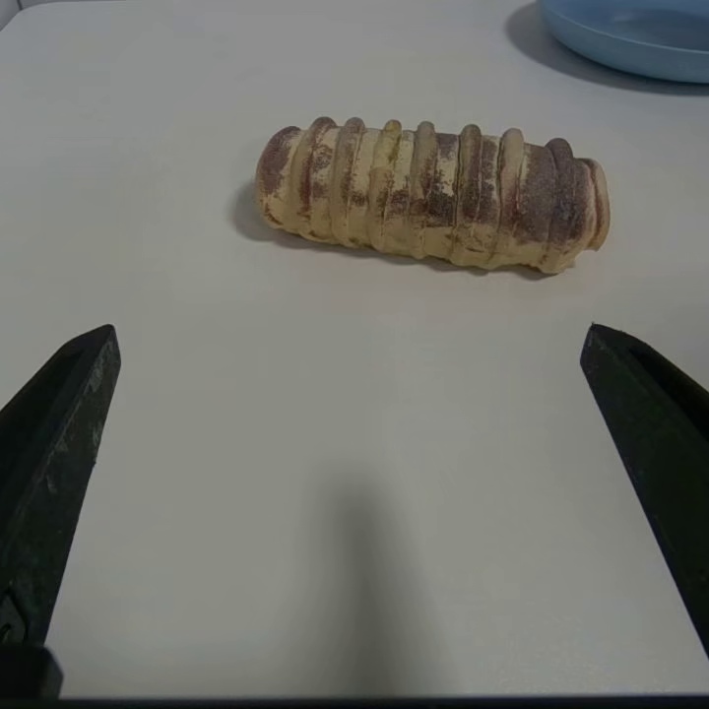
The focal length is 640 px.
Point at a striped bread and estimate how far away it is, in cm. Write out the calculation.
Pixel: (432, 195)
Edge pixels: (255, 179), (610, 208)
Size in the image = √((610 - 255)² + (208 - 179)²) = 356 px
Real size ≈ 14.3 cm
Distance = focal length · real size / size in the image = 640 · 14.3 / 356 = 25.7 cm
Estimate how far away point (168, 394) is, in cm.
22.6
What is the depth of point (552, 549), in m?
0.180
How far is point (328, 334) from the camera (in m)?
0.243
